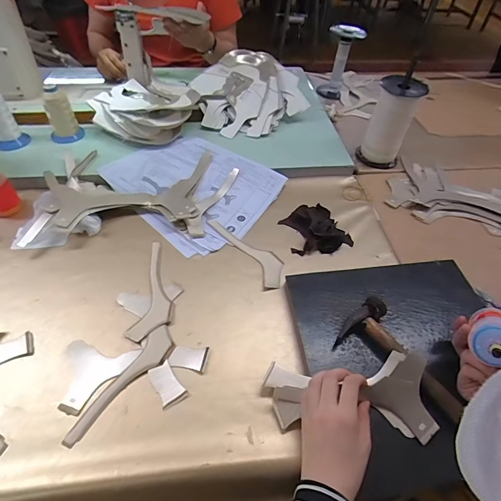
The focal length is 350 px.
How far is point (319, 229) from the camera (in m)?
0.632
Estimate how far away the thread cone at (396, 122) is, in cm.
79.0
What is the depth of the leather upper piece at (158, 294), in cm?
55.7
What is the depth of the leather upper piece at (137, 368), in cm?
46.0
